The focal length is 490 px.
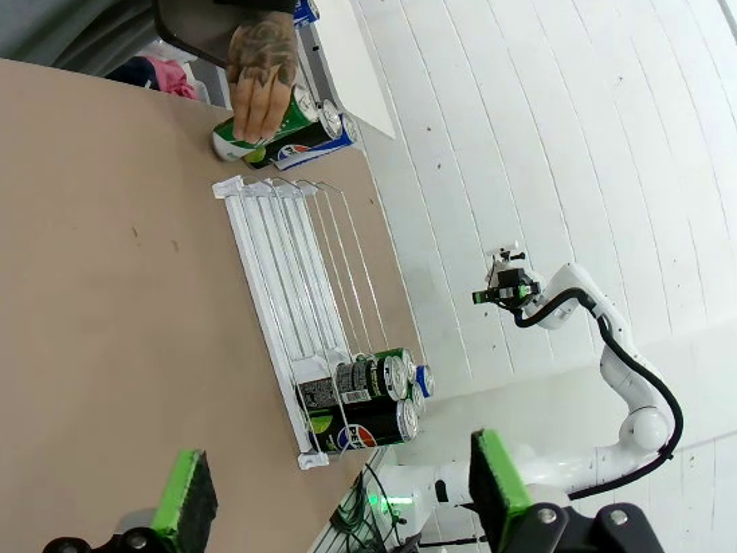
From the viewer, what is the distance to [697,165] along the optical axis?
1.382m

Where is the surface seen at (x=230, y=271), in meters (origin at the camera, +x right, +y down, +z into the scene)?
(-0.163, -0.006, 0.558)

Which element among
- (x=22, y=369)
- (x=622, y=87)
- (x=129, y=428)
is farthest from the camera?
(x=622, y=87)

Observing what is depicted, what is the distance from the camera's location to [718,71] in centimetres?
128.7

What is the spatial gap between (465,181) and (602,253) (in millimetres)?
539

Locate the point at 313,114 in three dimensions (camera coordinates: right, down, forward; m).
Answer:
(-0.064, -0.192, 0.552)

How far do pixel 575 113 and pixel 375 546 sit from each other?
1.453 metres

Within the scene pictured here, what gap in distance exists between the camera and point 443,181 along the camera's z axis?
168.0cm

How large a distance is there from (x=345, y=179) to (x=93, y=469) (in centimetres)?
81.0

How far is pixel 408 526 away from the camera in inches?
43.69

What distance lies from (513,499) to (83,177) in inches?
16.51

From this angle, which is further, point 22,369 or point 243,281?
point 243,281

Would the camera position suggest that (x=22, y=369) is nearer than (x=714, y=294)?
Yes

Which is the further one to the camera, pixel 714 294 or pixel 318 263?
pixel 714 294

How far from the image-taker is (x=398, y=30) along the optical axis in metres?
1.629

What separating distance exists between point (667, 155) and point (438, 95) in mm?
834

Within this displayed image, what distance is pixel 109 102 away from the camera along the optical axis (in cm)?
42.1

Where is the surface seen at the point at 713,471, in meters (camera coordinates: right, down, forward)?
(1.402, 0.763, 1.494)

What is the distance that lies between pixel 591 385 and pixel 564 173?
78.0cm

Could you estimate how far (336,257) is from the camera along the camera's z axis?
0.865 m

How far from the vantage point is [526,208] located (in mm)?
1607

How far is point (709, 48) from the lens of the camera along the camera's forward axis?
1.282m

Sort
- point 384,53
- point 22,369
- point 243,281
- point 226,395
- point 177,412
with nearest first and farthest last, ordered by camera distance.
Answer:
point 22,369, point 177,412, point 226,395, point 243,281, point 384,53
